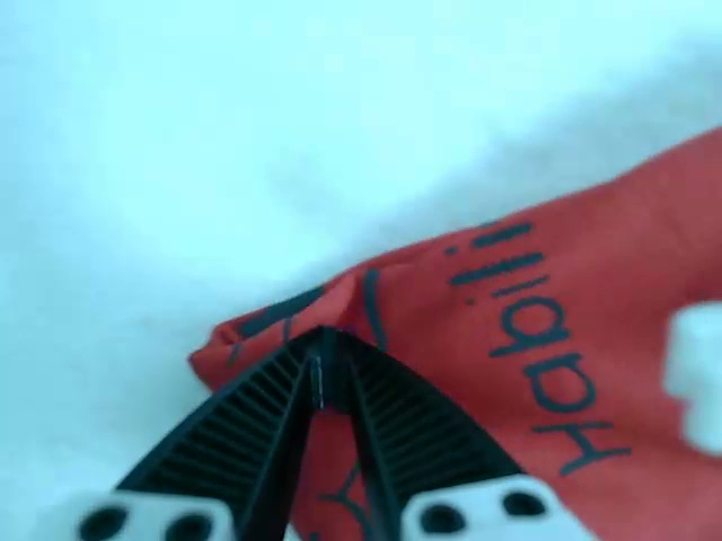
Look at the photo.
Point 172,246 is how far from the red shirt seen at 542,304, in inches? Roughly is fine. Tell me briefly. I'd say 4 inches.
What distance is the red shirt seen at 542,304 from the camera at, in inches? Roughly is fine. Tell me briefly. Estimated at 5 inches.
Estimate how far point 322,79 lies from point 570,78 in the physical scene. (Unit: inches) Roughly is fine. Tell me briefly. 2 inches
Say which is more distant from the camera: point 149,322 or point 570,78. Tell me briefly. Point 149,322 is further.
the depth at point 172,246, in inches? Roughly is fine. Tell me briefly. Close to 5 inches.
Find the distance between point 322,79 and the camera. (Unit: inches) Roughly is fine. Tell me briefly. Point 322,79 sits about 4 inches away.
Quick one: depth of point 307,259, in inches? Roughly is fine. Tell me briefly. That's 5 inches.
